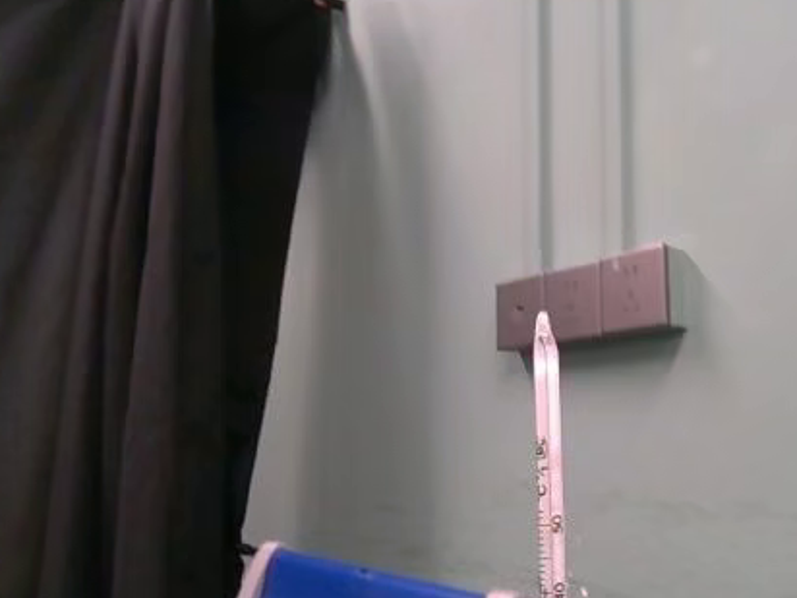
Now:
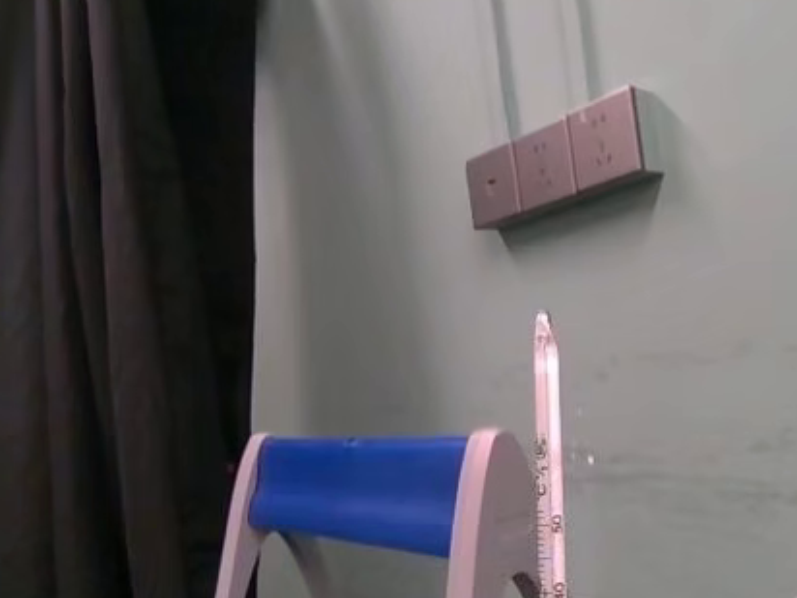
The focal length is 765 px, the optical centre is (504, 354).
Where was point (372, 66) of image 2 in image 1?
[417, 176]
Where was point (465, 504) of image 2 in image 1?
out of view
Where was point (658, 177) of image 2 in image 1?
[681, 331]
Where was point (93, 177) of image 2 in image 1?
[138, 251]
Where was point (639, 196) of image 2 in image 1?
[661, 346]
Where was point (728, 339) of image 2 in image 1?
[734, 497]
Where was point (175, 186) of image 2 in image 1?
[214, 270]
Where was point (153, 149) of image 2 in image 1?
[200, 233]
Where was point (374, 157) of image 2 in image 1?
[407, 261]
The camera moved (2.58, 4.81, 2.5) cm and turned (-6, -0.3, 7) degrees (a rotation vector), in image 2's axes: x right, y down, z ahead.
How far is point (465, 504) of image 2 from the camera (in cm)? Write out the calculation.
In image 1: out of view, so can't triangulate
Depth by eye: about 41.5 cm
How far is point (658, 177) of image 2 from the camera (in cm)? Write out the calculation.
In image 1: (681, 331)
Lens distortion: small
Without the rotation = (681, 331) rotated by (6, 0.3, -7) degrees = (678, 228)
Shift in y = 228 - 177 = 51 px
Pixels from centre = 228 - 354 = -126 px
Depth = (focal length * move down - pixels from centre * move ahead) / shift = (765 * 4.81 - (-126) * 2.5) / 51 = (3679.65 - (-315)) / 51 = 3994.65 / 51 = 78.3 cm
